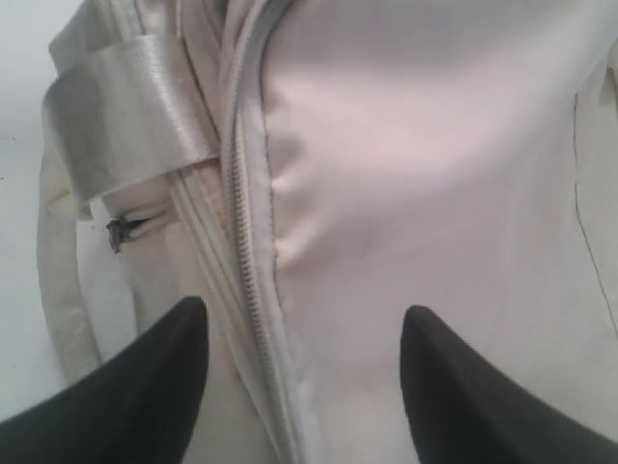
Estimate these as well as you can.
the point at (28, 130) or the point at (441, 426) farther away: the point at (28, 130)
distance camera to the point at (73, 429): 6.3 cm
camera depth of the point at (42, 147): 26.1 cm
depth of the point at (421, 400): 10.3 cm
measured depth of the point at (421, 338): 10.3 cm
